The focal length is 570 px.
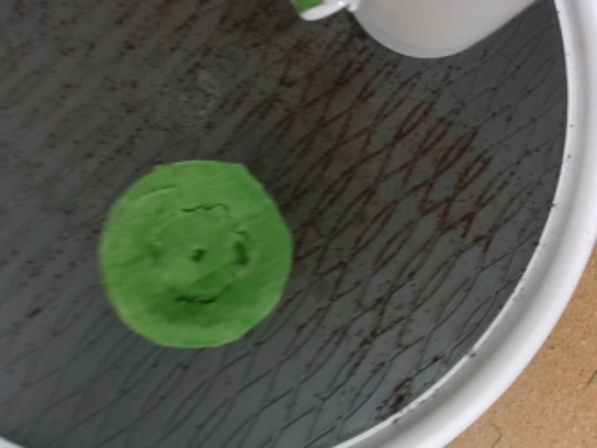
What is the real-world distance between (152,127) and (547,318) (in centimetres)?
15.5

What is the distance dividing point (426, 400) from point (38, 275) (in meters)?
0.140

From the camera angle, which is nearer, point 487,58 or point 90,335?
point 90,335

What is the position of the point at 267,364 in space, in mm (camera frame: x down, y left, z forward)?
(49, 14, 199)

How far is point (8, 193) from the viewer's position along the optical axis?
7.57 inches

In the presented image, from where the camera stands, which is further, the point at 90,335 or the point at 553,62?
the point at 553,62

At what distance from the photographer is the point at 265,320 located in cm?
20.1

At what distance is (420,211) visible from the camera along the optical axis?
211mm

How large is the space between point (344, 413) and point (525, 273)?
0.276 feet

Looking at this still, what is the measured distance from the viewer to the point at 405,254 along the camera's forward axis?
209mm

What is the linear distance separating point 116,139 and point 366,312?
107 millimetres

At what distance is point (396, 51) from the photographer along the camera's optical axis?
21.4cm

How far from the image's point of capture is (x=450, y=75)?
0.217m

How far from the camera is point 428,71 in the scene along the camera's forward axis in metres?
0.216

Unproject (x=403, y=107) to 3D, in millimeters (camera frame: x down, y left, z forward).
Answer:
(-43, -36, 214)

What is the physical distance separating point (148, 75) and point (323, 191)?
74 mm

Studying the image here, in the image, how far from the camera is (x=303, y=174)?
20.7 centimetres

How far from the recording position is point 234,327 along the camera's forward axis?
160 millimetres

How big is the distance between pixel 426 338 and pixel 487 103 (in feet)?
0.300

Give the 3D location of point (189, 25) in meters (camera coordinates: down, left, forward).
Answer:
(-0.071, 0.042, 0.205)
